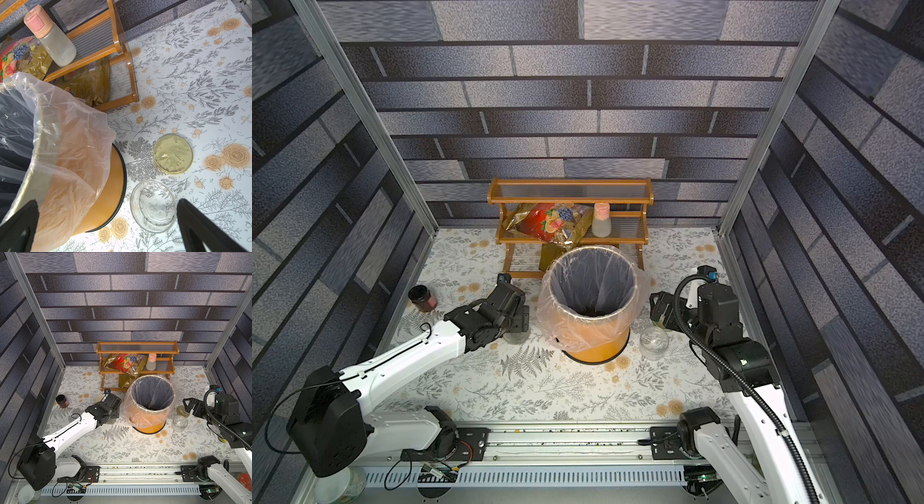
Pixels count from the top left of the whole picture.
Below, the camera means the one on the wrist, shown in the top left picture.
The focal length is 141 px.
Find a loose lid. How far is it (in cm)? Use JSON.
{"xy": [172, 154], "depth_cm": 32.1}
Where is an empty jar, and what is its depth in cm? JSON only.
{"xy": [153, 207], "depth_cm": 30.8}
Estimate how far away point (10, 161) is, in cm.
30.8
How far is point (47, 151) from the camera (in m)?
0.140
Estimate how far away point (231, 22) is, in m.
0.391
